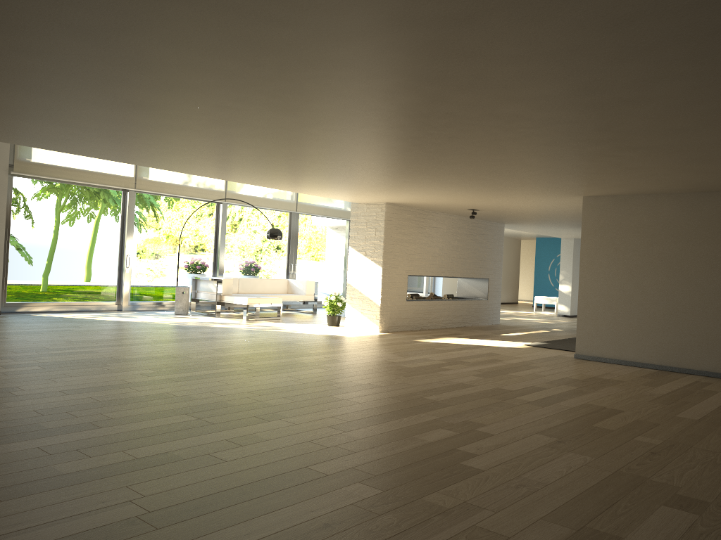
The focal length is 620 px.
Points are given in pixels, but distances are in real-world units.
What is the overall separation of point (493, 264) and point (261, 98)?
8712 mm

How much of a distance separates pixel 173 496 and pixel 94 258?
8.72 metres

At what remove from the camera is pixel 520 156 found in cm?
520

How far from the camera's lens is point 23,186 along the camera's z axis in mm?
9483

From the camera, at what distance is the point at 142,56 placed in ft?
10.2

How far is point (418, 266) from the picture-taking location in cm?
1001

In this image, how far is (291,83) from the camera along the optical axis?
11.3 feet

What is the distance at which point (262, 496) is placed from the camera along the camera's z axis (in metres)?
2.55

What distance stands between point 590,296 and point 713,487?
4612mm

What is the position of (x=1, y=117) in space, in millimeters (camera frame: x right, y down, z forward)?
(-2707, -1095, 4711)

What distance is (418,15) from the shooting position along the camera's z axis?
8.02ft

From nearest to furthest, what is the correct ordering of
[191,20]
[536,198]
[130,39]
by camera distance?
1. [191,20]
2. [130,39]
3. [536,198]

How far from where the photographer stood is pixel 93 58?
3.19m

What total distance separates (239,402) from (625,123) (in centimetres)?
310

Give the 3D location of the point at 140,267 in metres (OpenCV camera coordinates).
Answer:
(-3.84, 0.10, 10.89)

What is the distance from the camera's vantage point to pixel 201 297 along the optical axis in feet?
36.0

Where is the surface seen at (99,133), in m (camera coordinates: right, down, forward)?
(-2.16, -1.06, 5.17)

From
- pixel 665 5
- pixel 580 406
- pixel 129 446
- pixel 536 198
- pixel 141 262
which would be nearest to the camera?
pixel 665 5

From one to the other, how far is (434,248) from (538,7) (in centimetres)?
806

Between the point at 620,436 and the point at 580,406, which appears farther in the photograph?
the point at 580,406

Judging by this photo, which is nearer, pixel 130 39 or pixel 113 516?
pixel 113 516

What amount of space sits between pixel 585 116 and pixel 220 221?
9.17 m

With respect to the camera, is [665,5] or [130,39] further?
[130,39]
